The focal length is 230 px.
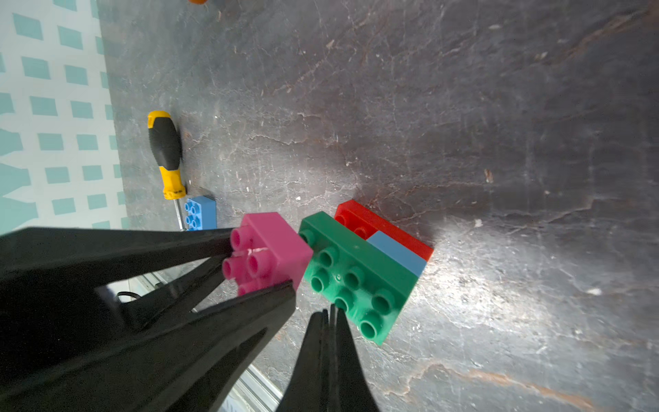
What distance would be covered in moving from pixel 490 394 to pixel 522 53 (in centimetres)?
17.7

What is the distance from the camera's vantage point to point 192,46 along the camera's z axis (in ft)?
0.874

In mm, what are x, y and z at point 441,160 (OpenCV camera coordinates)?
(69, -21, 136)

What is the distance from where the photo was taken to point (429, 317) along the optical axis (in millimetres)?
153

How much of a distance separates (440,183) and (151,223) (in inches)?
19.50

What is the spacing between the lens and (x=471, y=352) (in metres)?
0.142

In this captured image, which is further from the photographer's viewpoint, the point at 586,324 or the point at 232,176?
the point at 232,176

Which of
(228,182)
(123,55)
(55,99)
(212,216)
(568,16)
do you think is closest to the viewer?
(568,16)

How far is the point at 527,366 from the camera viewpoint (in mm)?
126

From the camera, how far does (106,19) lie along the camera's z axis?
40.7 centimetres

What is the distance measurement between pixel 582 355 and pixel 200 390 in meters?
0.175

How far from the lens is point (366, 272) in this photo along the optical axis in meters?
0.109

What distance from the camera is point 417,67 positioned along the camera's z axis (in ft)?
0.446

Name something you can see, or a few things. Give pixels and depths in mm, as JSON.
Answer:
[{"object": "pink square studded plastic brick", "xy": [275, 242], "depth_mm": 102}, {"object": "long green studded plastic brick", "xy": [356, 282], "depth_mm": 113}]

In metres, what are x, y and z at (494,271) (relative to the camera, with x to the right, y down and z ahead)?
(0.095, 0.038, 0.129)

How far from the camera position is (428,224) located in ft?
0.477

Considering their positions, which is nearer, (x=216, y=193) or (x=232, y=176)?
(x=232, y=176)

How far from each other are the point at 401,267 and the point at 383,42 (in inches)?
4.98
